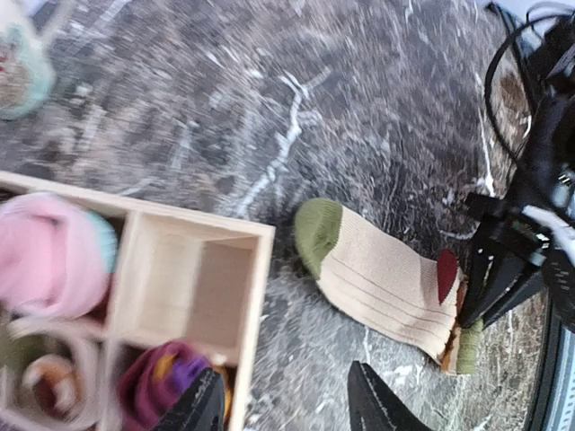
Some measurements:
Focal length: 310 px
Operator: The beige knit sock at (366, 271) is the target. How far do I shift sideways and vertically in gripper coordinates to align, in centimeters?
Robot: 6.3 cm to the right, 4.4 cm down
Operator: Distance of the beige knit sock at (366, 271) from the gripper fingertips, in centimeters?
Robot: 15.0 cm
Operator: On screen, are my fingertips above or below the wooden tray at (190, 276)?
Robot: below
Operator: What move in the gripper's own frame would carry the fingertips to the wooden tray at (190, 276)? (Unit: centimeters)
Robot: 6.5 cm to the left, 3.4 cm down, 10.8 cm forward
